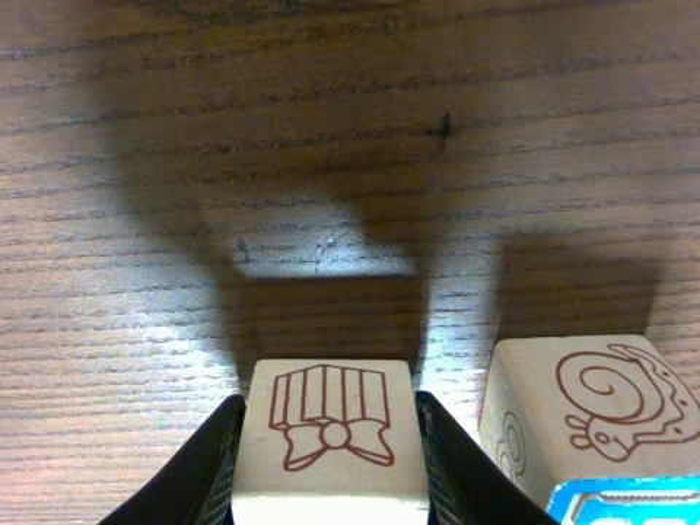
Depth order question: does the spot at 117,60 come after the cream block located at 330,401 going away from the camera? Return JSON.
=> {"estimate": false}
